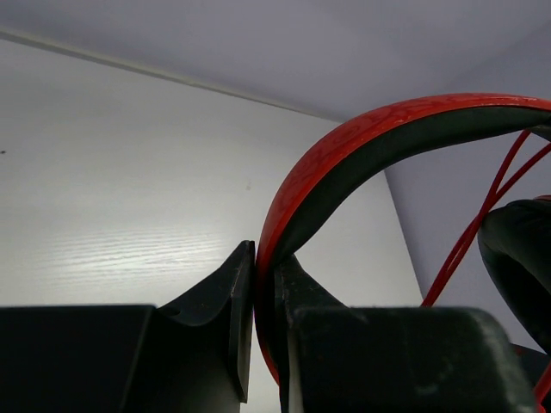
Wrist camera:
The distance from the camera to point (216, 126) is 0.601 metres.
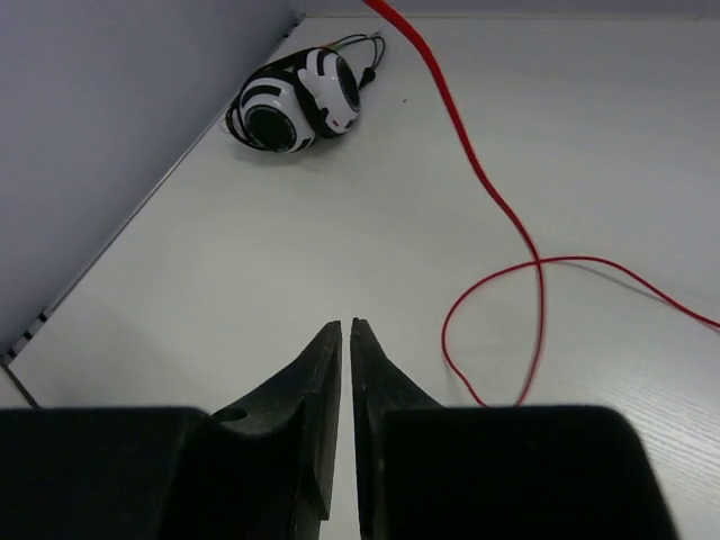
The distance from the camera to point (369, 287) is 0.431 metres.
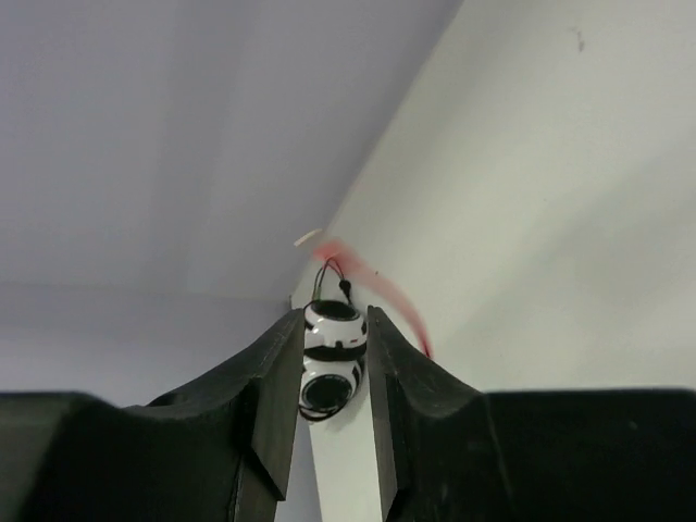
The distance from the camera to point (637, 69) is 0.293 metres.
